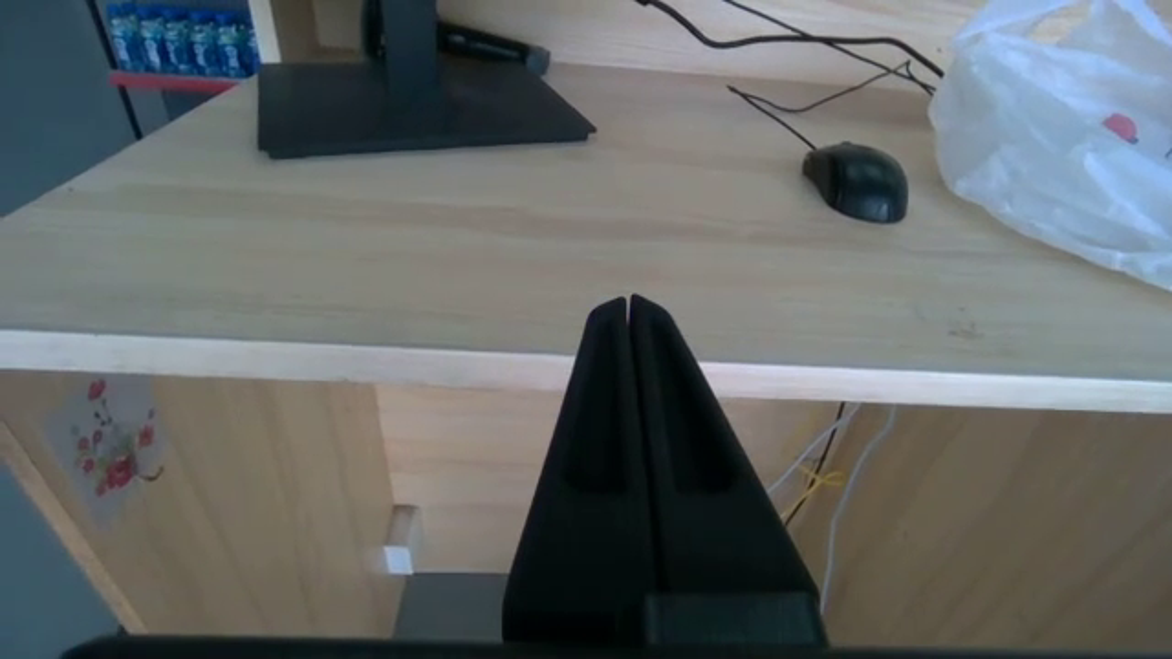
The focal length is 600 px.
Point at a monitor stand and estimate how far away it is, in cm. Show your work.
Pixel: (416, 101)
Edge pixels: (259, 83), (525, 68)
Size in pixels = √((525 - 259)² + (83 - 68)²) = 266 px
Real size ≈ 20.9 cm
Distance from the camera = focal length · real size / size in pixels = 600 · 20.9 / 266 = 47.1 cm
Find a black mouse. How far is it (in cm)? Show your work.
Pixel: (856, 174)
Edge pixels: (804, 168), (907, 194)
Size in pixels = √((907 - 804)² + (194 - 168)²) = 106 px
Real size ≈ 6.8 cm
Distance from the camera = focal length · real size / size in pixels = 600 · 6.8 / 106 = 38.5 cm
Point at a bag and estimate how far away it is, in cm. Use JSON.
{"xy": [1052, 110], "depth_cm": 35.1}
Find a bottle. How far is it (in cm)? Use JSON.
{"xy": [176, 30], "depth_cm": 104.1}
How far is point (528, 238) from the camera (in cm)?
31.5
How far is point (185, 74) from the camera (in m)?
1.086
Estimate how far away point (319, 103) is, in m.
0.419
